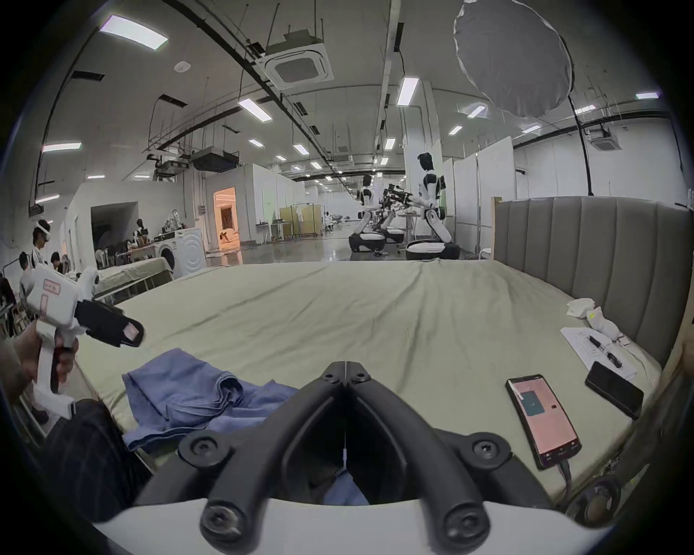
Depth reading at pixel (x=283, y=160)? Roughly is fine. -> ~7.6 metres
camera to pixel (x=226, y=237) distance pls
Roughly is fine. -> ~7.1 metres
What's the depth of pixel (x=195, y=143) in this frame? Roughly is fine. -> ~5.2 metres
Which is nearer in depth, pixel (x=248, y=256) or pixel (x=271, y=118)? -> Pixel (x=271, y=118)
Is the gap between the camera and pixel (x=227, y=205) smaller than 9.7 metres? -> Yes
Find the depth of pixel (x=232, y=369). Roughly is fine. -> ~0.3 metres
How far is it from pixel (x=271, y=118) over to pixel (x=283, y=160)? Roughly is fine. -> ~4.1 metres
